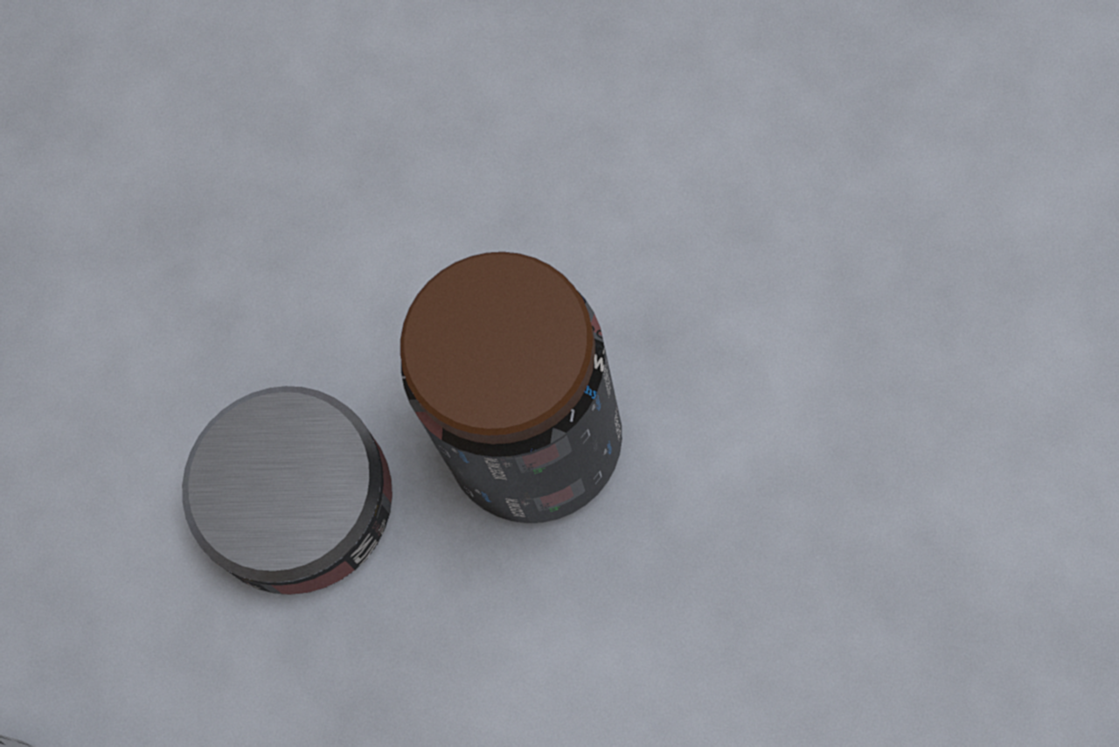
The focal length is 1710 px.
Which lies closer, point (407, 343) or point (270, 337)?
point (407, 343)

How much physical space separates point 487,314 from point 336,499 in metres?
0.131

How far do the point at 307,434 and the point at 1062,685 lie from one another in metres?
0.327

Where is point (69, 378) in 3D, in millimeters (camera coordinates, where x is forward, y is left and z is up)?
(777, 222, -2)

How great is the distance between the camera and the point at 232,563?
70.7cm

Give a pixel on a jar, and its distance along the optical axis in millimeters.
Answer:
[512, 385], 616 millimeters

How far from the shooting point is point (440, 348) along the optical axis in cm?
62.3

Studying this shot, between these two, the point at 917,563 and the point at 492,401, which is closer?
the point at 492,401

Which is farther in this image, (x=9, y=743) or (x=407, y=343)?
(x=9, y=743)

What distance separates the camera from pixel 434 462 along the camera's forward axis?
0.748 m

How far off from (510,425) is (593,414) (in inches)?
1.72

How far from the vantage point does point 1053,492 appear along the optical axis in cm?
71.8

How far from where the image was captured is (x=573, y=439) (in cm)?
64.3

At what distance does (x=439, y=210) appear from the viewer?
0.786 metres

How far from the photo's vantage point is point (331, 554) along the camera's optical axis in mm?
705

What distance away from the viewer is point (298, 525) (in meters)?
0.709

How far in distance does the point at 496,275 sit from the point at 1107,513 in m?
0.281

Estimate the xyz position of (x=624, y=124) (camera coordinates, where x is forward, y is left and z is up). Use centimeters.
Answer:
(79.0, -3.0, 11.5)
